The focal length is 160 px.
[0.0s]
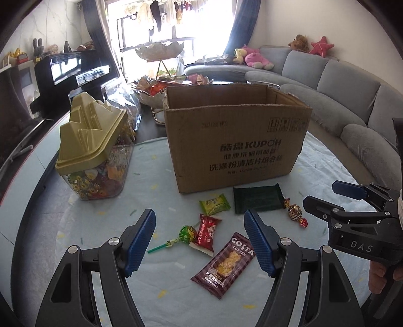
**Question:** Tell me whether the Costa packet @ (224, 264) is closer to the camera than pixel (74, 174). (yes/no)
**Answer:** Yes.

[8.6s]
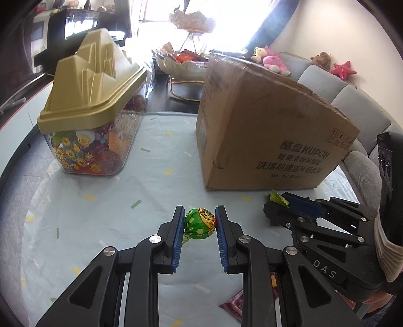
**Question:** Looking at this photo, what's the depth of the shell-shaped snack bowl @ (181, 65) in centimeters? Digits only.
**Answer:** 30.4

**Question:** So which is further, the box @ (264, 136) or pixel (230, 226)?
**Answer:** box @ (264, 136)

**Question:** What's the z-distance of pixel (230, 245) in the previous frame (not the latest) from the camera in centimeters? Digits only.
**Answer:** 19.1

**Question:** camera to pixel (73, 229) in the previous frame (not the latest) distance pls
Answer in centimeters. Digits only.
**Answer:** 20.7

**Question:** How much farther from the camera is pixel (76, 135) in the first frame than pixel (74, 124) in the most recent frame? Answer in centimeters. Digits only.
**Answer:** 7.1

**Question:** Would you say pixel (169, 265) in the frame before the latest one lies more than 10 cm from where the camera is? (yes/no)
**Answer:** Yes.

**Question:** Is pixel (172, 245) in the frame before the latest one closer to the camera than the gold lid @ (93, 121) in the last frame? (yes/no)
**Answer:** No.

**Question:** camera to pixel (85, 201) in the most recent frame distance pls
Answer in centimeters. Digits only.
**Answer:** 15.6

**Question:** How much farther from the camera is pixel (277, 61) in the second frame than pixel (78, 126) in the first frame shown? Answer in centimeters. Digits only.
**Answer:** 145.2

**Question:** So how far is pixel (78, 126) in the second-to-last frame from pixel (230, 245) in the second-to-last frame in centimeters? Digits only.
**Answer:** 30.4

